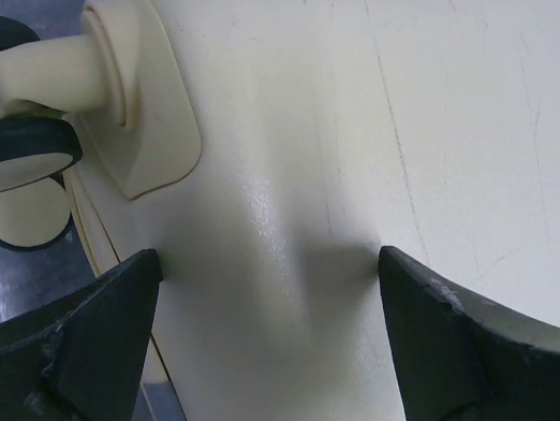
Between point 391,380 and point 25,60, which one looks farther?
point 391,380

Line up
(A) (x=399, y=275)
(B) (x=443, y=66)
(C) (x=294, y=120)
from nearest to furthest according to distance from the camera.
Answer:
(A) (x=399, y=275), (C) (x=294, y=120), (B) (x=443, y=66)

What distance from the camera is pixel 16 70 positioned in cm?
12.7

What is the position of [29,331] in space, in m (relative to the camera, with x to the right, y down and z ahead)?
(-0.047, 0.023, 0.077)

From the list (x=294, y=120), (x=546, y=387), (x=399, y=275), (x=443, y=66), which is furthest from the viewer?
(x=443, y=66)

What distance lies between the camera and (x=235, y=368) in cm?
14.3

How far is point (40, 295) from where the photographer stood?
29.2 centimetres

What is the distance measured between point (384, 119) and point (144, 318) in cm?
10.8

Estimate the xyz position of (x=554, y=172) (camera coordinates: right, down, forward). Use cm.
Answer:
(12.4, -1.7, 18.9)

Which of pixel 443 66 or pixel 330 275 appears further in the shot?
pixel 443 66

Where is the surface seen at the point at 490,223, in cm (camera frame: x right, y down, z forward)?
(8.7, 0.6, 17.3)

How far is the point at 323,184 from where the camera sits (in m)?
0.144

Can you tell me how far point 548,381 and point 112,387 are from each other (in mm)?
91

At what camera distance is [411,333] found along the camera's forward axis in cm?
11.1

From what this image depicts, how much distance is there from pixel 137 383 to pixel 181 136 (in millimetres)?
76

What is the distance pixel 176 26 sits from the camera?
0.132 m

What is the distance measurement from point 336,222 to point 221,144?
0.155 ft

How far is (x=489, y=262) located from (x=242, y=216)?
0.350 feet

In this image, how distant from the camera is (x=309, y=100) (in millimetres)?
144

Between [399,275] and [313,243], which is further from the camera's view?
[313,243]

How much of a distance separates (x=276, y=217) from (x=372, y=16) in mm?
87

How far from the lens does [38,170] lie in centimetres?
15.3

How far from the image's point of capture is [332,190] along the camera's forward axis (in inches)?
5.72
